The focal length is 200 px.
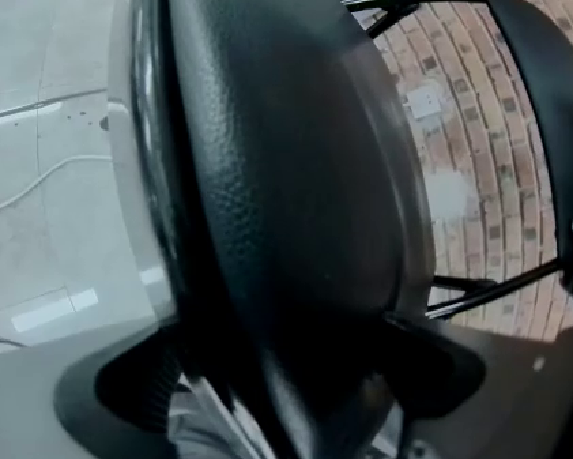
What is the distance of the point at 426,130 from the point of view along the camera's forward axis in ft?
1.69

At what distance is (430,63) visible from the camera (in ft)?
1.40

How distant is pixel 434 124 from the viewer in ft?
1.62

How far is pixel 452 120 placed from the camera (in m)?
0.46

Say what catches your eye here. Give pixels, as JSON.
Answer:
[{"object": "seat", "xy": [286, 179]}]

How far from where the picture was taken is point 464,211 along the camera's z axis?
51.1 centimetres

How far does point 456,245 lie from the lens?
0.55m

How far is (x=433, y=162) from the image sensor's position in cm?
53.4

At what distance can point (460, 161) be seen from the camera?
1.570 feet
